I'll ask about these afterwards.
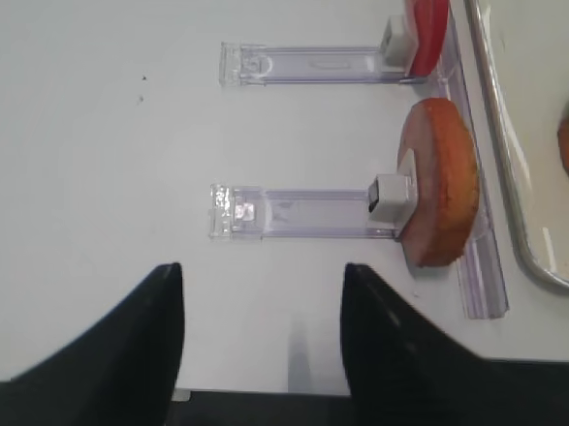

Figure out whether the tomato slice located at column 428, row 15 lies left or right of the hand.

right

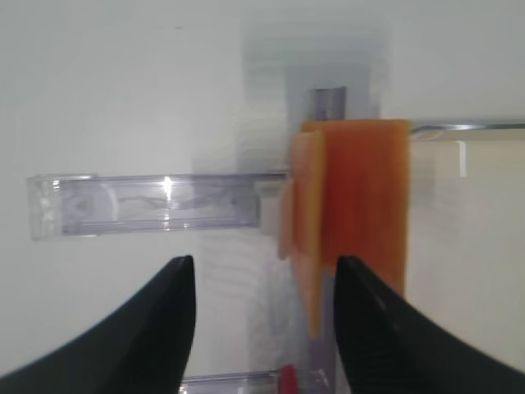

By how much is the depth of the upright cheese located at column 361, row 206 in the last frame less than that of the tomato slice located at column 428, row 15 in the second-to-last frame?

4.8 inches

